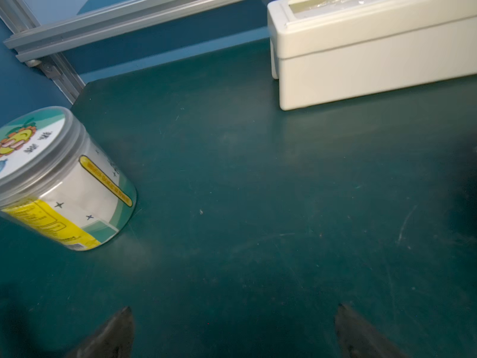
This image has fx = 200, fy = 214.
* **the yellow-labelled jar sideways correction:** left by 125 mm
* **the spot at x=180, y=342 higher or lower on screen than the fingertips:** lower
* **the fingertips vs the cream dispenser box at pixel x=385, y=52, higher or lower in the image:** lower
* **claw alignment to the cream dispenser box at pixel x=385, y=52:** right by 138 mm, up by 108 mm
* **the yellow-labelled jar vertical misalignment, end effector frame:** up by 35 mm
